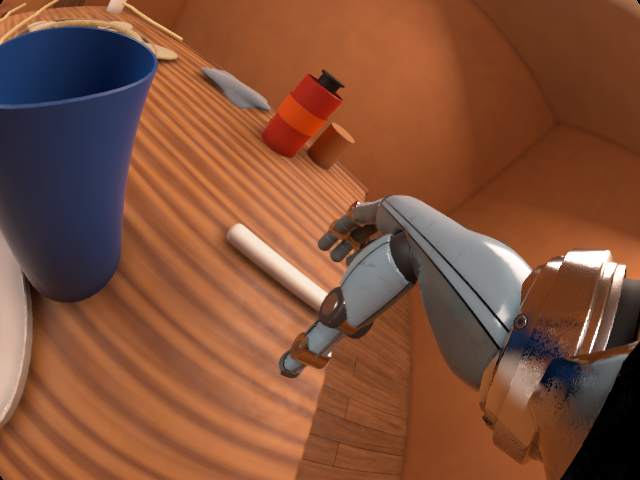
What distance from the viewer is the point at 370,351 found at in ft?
4.835

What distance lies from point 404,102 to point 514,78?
1362mm

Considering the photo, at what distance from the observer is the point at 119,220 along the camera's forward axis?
0.175 m

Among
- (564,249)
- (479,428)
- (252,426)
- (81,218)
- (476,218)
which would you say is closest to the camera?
(81,218)

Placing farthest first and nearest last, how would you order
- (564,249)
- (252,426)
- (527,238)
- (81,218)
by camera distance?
1. (527,238)
2. (564,249)
3. (252,426)
4. (81,218)

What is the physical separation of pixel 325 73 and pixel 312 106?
0.096 metres

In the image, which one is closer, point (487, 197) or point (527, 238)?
point (527, 238)

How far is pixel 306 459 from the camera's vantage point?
30.39 inches

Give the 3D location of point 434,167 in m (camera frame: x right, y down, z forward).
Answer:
(1.283, -0.812, 2.392)

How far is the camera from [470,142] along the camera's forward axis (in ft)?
6.925

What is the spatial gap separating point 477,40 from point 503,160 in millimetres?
1382

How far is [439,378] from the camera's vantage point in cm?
135.1

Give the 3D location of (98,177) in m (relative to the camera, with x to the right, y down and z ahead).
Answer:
(-0.143, -0.040, 0.104)

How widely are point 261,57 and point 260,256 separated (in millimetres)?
2782

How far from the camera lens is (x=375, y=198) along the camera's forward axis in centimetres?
279.1

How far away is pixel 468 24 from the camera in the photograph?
1.379m

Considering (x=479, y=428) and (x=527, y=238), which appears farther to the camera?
(x=527, y=238)

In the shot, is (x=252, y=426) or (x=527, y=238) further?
(x=527, y=238)

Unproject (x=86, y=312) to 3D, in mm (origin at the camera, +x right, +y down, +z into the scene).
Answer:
(-256, 79, 164)

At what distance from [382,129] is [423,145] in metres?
0.481

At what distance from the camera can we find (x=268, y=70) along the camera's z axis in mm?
2187

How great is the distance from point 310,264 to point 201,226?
21.7 centimetres

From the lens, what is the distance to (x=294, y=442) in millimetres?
234
